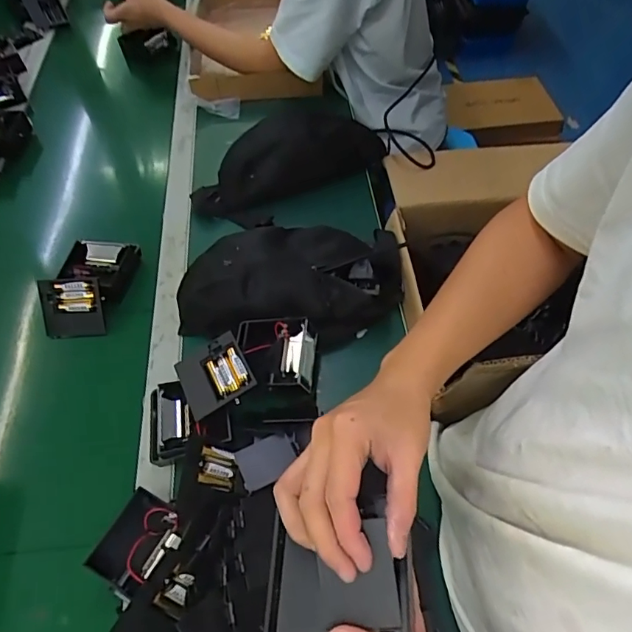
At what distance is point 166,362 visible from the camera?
622 millimetres

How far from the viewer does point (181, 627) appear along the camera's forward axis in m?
0.42

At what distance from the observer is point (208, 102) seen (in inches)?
36.75

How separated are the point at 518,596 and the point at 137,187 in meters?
1.51

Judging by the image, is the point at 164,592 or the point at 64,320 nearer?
the point at 164,592

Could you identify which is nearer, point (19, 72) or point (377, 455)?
point (377, 455)

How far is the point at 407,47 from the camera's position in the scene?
879 millimetres

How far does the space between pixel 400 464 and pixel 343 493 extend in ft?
0.14

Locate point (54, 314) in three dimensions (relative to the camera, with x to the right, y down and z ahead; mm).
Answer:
(-358, -2, 673)

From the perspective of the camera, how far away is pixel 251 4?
112.6 cm

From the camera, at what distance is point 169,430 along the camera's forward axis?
0.56m

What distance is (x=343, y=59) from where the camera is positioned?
87.0cm

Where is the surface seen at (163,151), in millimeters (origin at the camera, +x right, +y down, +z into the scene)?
(-456, -493, 1469)

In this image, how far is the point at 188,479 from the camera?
50.2 cm

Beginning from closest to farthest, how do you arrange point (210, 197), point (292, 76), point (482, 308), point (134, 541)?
point (482, 308) → point (134, 541) → point (210, 197) → point (292, 76)

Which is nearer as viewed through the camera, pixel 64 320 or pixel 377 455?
pixel 377 455

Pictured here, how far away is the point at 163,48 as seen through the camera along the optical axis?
109.2 cm

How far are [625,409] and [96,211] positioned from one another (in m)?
1.54

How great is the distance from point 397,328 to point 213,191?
365 mm

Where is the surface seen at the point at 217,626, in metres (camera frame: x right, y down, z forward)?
(-0.084, 0.265, 0.425)

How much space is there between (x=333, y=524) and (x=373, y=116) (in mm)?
891

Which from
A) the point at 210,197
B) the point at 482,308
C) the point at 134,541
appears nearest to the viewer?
the point at 482,308

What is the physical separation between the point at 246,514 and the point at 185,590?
0.273 ft
